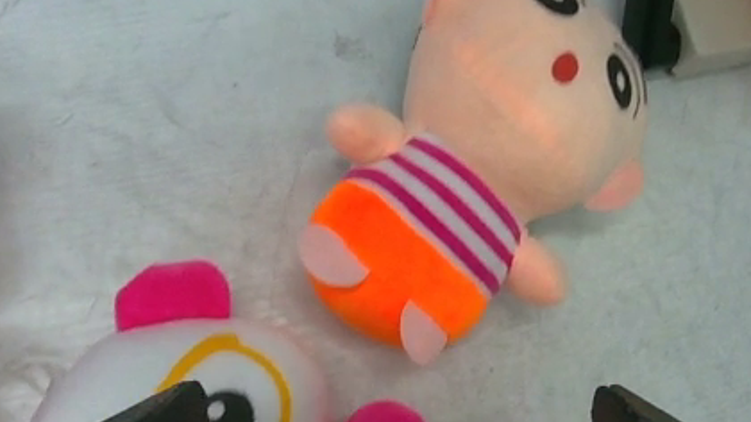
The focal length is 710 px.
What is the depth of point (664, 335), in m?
0.37
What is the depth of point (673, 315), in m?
0.37
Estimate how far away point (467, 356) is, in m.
0.34
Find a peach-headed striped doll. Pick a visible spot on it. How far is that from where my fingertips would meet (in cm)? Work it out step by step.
Where the fingertips would meet: at (401, 398), depth: about 14.9 cm
Peach-headed striped doll: at (519, 129), depth: about 26.4 cm
Ahead = object depth - fingertip depth = 26.4 - 14.9 = 11.5 cm
Right of the fingertips: about 4.0 cm
Down from the fingertips: about -8.8 cm
Straight-line distance = sqrt(ahead^2 + right^2 + down^2) = sqrt(11.5^2 + 4.0^2 + (-8.8)^2) = 15.0 cm
